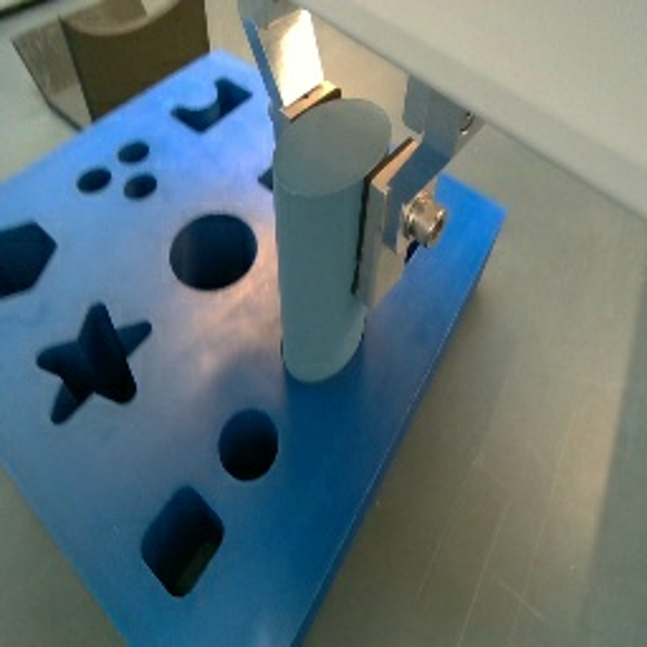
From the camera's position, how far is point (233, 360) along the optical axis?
0.168 m

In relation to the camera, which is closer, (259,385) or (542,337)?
(259,385)

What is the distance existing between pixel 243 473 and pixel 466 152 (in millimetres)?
279

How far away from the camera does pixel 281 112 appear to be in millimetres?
130

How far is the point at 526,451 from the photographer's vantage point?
210mm

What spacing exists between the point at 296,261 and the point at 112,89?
10.14 inches

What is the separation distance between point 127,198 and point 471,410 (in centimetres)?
21.1

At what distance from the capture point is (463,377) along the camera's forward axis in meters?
0.230

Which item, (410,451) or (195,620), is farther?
(410,451)

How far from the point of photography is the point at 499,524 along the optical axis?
0.626ft

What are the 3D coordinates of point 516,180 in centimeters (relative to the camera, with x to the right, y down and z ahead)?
(16.6, -9.0, 32.4)

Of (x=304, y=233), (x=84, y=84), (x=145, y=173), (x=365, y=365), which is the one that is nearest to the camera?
(x=304, y=233)

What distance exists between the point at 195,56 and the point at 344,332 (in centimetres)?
29.3

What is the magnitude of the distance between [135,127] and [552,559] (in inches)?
11.48

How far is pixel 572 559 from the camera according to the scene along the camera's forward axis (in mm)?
184

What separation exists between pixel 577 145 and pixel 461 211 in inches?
6.66

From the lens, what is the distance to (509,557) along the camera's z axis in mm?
183

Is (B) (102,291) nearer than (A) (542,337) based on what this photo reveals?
Yes

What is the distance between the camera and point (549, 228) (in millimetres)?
298

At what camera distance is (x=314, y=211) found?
0.113 metres

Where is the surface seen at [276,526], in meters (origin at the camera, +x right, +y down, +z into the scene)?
(-0.014, 0.052, 0.137)

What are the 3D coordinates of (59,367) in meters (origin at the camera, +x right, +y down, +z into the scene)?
(-0.114, 0.014, 0.174)

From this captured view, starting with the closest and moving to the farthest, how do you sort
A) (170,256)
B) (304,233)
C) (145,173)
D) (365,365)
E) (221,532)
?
(304,233) < (221,532) < (365,365) < (170,256) < (145,173)
